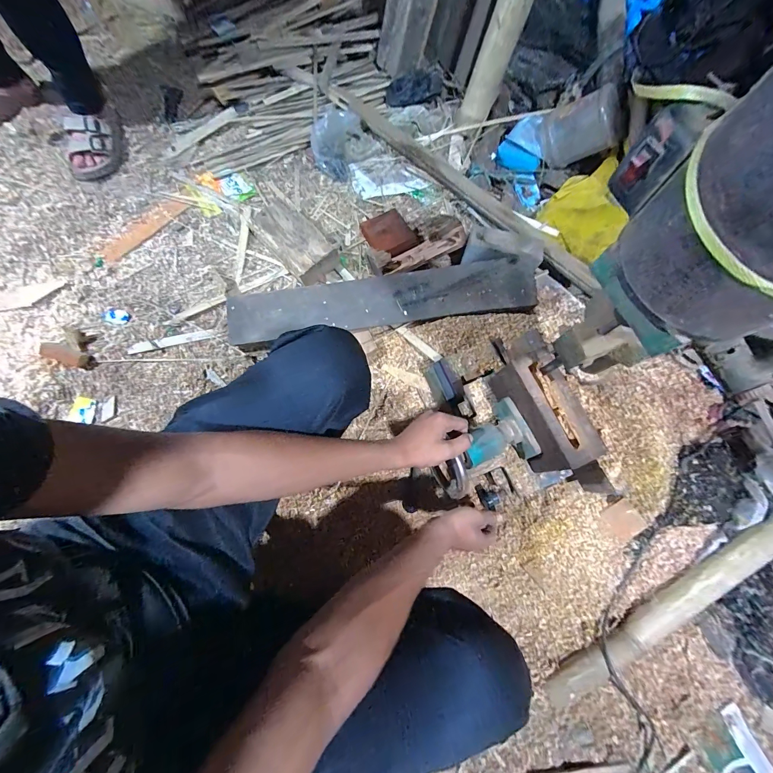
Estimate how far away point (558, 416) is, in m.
0.512
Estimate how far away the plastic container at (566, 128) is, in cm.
95.2
